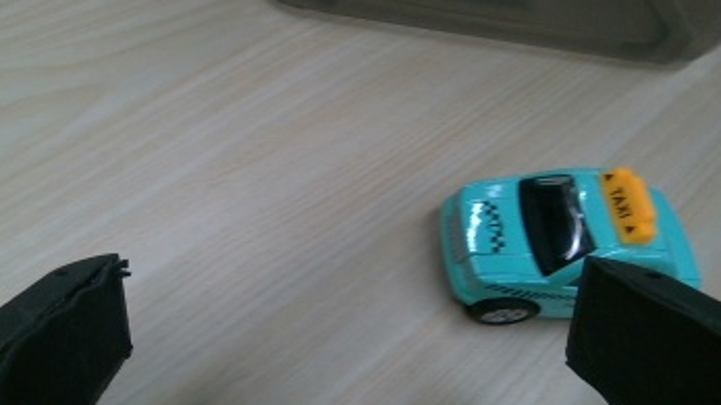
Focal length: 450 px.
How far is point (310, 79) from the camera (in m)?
0.171
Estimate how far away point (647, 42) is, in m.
0.194
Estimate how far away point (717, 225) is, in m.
0.155
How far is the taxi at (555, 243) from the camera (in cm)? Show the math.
Physical size ≈ 6.0 cm
Edges: (443, 260), (679, 225)
Size in the image = √((679 − 443)² + (260 − 225)²) = 239 px
Depth = focal length × physical size ÷ size in the image = 450 × 6.0 ÷ 239 = 11.3 cm
